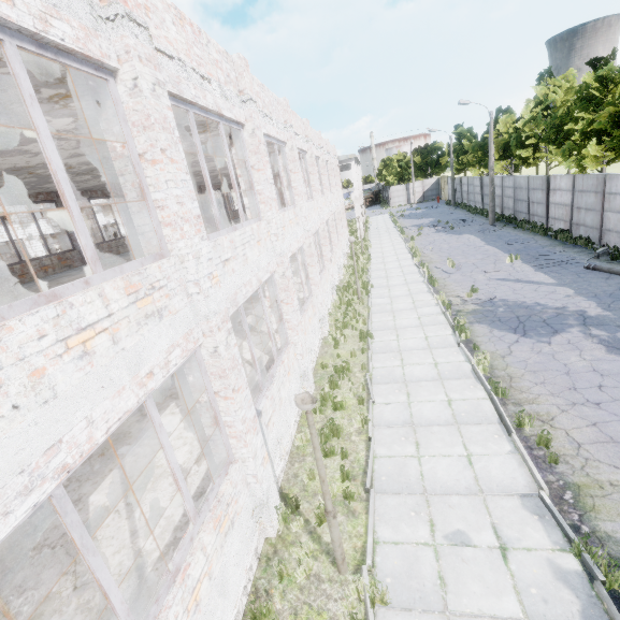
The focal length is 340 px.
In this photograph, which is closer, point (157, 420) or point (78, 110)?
point (157, 420)

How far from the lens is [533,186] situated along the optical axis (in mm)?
26215

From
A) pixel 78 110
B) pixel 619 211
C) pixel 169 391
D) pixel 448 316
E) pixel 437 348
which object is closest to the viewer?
pixel 78 110

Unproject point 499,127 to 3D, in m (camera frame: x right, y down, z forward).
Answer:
(19.06, -18.48, 35.77)

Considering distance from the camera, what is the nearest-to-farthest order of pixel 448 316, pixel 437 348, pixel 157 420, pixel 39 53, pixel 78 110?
pixel 39 53, pixel 157 420, pixel 78 110, pixel 437 348, pixel 448 316

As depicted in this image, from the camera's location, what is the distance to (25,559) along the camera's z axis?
17.7 feet

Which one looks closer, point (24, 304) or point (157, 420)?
point (24, 304)

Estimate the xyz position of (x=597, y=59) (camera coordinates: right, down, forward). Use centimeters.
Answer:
(1865, -1626, 2325)

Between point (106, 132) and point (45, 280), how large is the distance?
10.3m

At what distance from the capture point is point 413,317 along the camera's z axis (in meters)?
14.9

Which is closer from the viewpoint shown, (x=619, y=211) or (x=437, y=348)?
(x=437, y=348)

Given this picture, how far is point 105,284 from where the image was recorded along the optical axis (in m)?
3.36

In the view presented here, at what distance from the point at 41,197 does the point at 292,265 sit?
1440 cm

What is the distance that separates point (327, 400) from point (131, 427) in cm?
527

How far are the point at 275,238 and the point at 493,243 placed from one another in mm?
20969

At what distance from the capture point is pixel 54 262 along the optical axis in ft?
45.5

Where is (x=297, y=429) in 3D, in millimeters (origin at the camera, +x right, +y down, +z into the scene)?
(-363, 3208, 9200)

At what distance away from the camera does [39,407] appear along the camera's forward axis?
8.41ft

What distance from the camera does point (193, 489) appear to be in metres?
6.20

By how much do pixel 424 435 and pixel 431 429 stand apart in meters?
0.28

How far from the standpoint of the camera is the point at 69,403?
9.23 feet

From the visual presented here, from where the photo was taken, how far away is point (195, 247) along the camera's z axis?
475 cm

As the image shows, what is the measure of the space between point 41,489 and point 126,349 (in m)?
1.39
